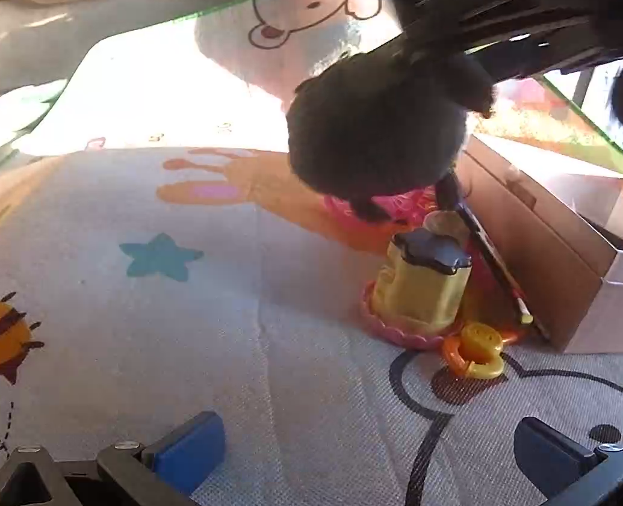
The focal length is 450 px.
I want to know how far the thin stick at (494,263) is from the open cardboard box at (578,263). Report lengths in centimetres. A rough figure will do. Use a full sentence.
The vector from the thin stick at (494,263) to the open cardboard box at (578,263) has a length of 5cm.
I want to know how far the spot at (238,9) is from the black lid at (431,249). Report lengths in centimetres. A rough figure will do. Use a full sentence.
The vector from the spot at (238,9) to the black lid at (431,249) has a length of 66cm.
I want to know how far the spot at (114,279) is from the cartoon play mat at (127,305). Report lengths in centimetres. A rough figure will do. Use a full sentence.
The vector from the spot at (114,279) to the cartoon play mat at (127,305) has a length of 2cm.
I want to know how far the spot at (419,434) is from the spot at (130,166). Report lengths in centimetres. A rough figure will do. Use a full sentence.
The vector from the spot at (419,434) to the spot at (130,166) has a length of 30cm.
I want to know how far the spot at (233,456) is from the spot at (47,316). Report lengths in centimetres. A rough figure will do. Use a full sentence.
The vector from the spot at (233,456) to the spot at (47,316) has a length of 11cm.
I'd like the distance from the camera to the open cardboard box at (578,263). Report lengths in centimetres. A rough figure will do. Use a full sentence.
The depth at the open cardboard box at (578,263) is 21cm.
